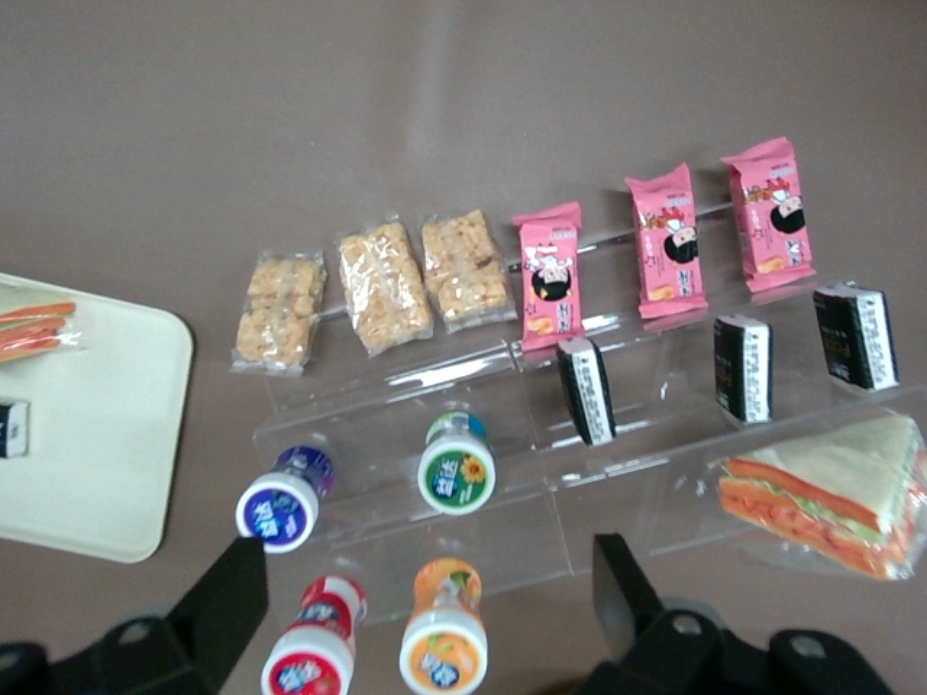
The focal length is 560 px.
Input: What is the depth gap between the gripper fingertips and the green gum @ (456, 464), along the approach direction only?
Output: 23.8 cm.
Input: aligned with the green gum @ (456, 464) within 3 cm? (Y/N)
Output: N.
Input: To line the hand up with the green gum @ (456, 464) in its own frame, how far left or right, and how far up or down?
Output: 0.1 cm to the left, then 6.0 cm down.
